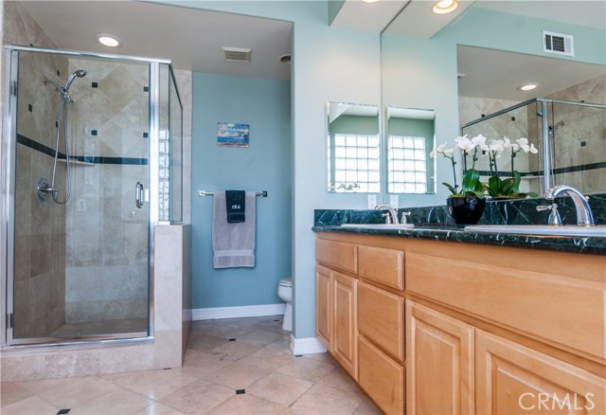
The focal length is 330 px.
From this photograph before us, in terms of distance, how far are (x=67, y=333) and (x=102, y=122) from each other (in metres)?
1.65

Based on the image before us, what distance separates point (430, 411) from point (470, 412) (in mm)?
194

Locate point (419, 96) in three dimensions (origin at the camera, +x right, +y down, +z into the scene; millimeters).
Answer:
(775, -737, 2201)

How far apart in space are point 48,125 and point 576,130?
3132mm

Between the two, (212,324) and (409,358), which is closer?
(409,358)

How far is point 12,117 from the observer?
81.0 inches

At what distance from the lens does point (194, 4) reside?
2.17m

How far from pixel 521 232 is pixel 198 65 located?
9.63ft

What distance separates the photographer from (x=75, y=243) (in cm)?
267

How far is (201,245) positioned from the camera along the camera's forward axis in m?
3.09

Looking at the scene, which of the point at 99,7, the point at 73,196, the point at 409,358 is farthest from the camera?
the point at 73,196

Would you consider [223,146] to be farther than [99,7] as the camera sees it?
Yes

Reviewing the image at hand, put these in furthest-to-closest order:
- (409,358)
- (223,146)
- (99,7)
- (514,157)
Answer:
(223,146)
(99,7)
(514,157)
(409,358)

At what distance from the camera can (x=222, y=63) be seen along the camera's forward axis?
9.70 ft

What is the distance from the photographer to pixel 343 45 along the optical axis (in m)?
2.40

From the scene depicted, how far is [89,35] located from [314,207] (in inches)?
85.4

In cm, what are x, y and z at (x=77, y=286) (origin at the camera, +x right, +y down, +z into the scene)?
(-183, 64, 269)

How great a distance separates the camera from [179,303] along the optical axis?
207 cm

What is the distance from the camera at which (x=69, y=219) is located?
262cm

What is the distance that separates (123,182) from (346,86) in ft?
6.30

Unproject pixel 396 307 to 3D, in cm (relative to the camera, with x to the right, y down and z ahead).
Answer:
(34, 37, 122)

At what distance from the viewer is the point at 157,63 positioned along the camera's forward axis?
229 cm

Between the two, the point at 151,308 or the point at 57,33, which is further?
the point at 57,33
